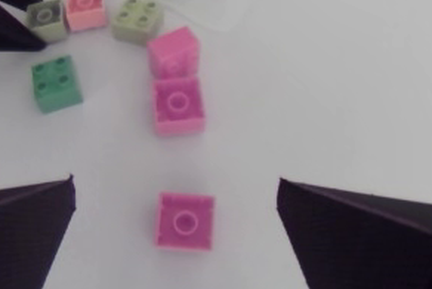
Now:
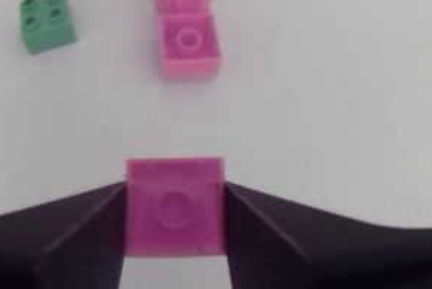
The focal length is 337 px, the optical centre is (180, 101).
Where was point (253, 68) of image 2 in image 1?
[237, 122]
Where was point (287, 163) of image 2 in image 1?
[267, 205]
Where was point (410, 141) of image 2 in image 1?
[384, 177]
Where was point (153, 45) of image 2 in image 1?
[148, 104]
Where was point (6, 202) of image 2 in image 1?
hidden
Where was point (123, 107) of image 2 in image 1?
[124, 160]
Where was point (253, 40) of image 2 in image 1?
[237, 96]
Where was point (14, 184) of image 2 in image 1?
hidden
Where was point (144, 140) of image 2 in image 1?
[142, 188]
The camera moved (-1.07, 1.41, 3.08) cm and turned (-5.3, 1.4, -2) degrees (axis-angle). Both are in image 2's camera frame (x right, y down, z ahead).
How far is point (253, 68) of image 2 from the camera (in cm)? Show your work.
In image 1: (237, 122)
Lens distortion: small
Without the rotation = (237, 122) rotated by (5.3, -1.4, 2) degrees = (228, 93)
Shift in x = 228 - 253 = -25 px
Pixels from centre = 228 - 180 = 48 px
Depth = (focal length × move right - pixels from centre × move ahead) / shift = (337 × (-1.07) - 48 × 3.08) / (-25) = (-360.59 - 147.84) / (-25) = -508.43 / (-25) = 20.3 cm
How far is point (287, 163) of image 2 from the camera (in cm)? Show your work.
In image 1: (267, 205)
Lens distortion: too large to triangulate
Depth ≈ 17.4 cm
